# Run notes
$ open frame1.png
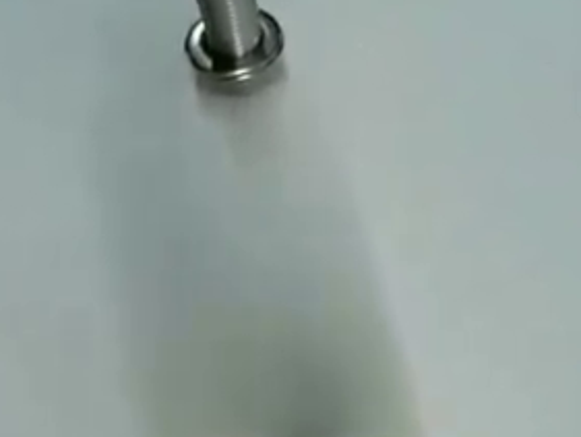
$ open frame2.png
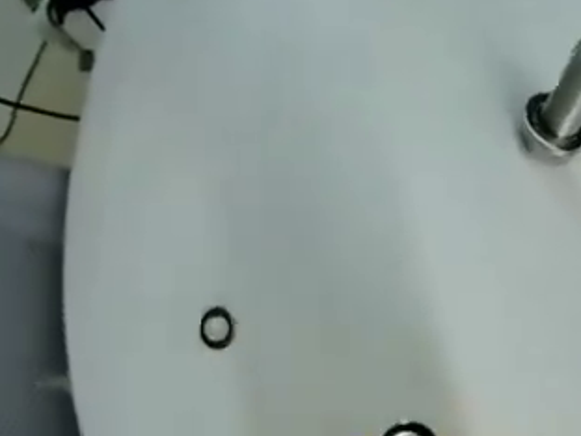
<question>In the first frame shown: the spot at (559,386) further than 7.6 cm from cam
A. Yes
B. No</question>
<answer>A</answer>
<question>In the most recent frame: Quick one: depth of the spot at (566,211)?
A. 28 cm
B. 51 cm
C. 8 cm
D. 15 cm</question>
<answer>D</answer>
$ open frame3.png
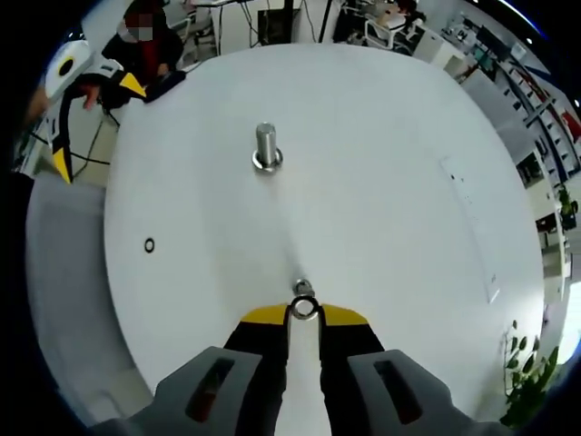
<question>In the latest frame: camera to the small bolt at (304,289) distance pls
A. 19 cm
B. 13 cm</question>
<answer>A</answer>
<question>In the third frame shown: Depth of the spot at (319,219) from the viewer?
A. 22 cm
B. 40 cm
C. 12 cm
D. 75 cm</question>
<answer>A</answer>
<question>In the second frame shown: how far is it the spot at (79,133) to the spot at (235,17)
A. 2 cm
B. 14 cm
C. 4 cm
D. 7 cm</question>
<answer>B</answer>
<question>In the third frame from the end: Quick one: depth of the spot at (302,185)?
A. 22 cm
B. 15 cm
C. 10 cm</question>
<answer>B</answer>
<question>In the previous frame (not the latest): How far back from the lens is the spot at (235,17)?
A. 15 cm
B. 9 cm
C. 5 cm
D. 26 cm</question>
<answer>D</answer>
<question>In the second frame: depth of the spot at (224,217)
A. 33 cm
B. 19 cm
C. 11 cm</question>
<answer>B</answer>
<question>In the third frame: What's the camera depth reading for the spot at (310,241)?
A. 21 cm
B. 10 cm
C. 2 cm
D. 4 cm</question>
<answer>A</answer>
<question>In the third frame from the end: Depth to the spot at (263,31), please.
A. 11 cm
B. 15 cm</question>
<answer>B</answer>
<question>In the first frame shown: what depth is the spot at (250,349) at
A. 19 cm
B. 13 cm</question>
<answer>B</answer>
